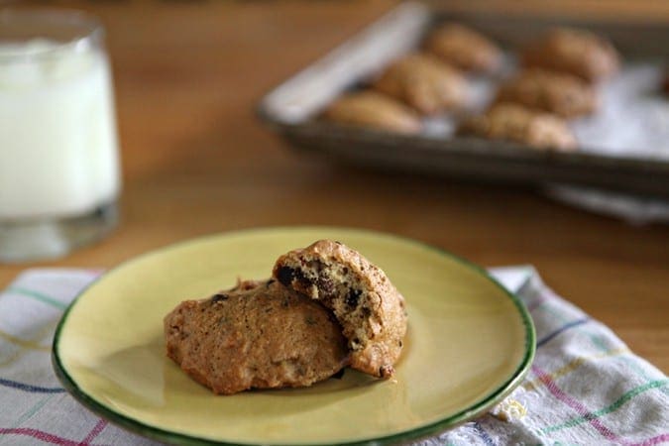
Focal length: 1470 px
Along its longest axis, the cookie at column 256, row 339 measures 65 mm.
The z-distance from the camera to the cookie at column 256, row 339 is 525 mm.
